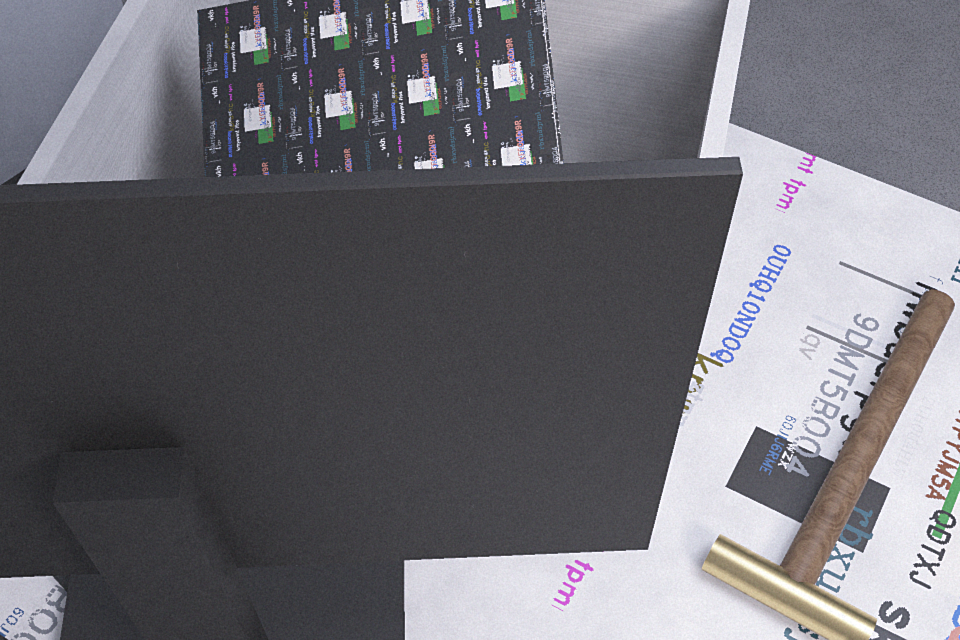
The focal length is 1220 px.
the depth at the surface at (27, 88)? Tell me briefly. Roughly 52.5 inches.
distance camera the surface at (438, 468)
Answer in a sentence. It's about 22.8 inches away.
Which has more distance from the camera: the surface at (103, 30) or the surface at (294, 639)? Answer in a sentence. The surface at (103, 30) lies farther out.
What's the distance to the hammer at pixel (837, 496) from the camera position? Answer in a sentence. Its depth is about 32.1 inches.
